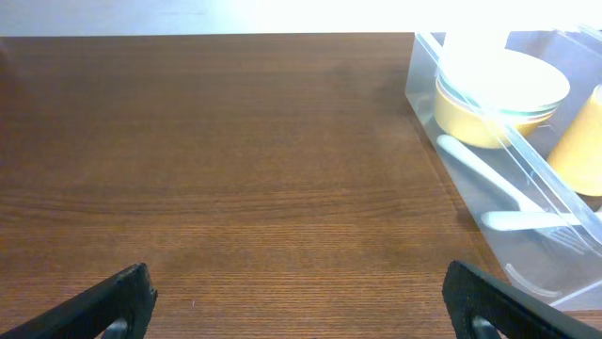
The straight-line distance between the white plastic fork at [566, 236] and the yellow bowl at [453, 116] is 14.0 cm.
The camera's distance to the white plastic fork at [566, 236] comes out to 18.1 cm.
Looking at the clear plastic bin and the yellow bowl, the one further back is the yellow bowl.
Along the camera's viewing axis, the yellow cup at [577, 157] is 27.7 cm out.
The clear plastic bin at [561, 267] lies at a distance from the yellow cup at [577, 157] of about 14.3 cm.
